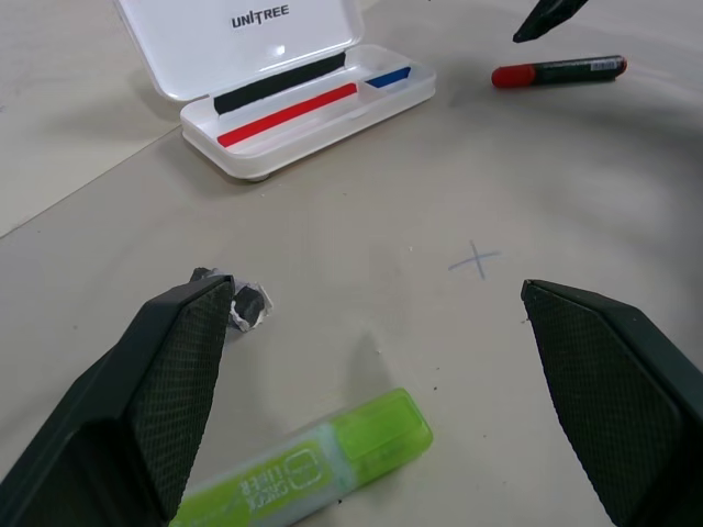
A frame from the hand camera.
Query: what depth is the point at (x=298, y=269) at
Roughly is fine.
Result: Around 225 mm.
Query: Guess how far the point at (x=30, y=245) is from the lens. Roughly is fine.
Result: Around 240 mm.
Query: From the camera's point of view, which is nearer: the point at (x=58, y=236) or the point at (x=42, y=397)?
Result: The point at (x=42, y=397).
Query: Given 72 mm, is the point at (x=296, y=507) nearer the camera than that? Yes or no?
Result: No.
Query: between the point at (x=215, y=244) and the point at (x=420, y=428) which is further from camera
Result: The point at (x=215, y=244).
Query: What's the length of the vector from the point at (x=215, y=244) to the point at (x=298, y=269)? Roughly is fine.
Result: Around 50 mm.
